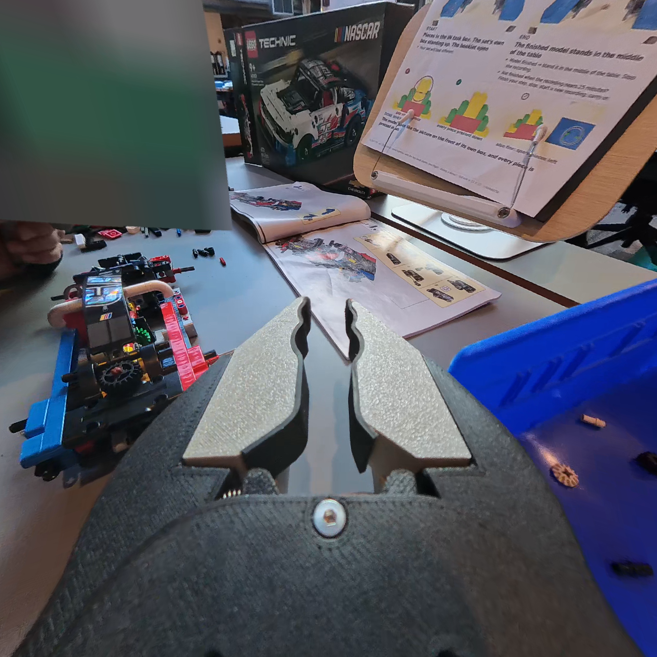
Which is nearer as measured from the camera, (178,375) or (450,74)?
(178,375)

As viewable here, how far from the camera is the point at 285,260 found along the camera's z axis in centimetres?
36.1

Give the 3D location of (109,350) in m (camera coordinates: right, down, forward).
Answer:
(-0.133, 0.013, 0.167)

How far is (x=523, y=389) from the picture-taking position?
14.5cm

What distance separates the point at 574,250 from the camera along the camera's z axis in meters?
0.394

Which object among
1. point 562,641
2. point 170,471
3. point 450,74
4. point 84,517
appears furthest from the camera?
point 450,74

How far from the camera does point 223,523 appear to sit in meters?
0.049

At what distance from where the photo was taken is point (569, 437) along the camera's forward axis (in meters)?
0.185

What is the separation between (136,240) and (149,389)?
35.7 centimetres

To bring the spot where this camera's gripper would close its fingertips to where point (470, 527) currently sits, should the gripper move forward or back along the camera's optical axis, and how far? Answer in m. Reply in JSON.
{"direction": "back", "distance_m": 0.104}

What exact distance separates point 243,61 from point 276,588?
88.7 cm

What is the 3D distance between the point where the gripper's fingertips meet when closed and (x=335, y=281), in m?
0.179

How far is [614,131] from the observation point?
25.6 centimetres

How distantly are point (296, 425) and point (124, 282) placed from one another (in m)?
0.258

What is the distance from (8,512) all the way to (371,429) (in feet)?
0.725

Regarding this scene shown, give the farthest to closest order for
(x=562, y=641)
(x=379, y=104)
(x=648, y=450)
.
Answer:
1. (x=379, y=104)
2. (x=648, y=450)
3. (x=562, y=641)

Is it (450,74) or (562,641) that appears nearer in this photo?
(562,641)

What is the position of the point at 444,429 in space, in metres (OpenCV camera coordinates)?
(0.030, 0.026, 0.071)

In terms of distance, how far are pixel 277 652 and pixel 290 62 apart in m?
0.761

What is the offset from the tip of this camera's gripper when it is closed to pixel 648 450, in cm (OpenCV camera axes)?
(20.8, 9.3, 2.6)

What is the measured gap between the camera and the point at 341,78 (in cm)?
48.1

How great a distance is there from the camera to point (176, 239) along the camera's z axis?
0.418 m

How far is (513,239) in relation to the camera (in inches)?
16.21

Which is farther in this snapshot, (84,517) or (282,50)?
(282,50)

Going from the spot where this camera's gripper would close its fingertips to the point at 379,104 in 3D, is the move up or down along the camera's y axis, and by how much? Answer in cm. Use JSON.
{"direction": "up", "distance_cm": 32.7}

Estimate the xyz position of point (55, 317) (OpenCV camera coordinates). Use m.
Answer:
(-0.190, -0.008, 0.192)

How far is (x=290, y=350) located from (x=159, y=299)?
0.250 m
